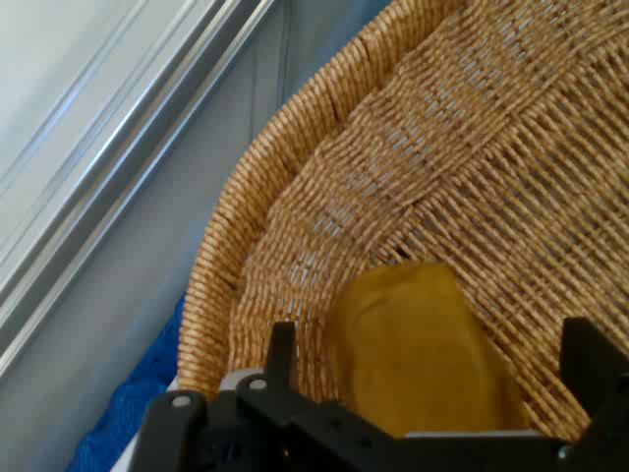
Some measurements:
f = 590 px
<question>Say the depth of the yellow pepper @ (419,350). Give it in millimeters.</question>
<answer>222 mm</answer>
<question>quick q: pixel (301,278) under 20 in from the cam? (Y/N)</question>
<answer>Y</answer>
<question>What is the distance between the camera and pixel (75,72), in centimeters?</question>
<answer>38.1 cm</answer>
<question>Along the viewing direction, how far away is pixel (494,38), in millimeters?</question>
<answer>251 mm</answer>
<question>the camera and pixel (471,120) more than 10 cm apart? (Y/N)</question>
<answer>Y</answer>
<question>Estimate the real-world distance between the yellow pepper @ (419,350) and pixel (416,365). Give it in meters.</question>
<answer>0.006 m</answer>
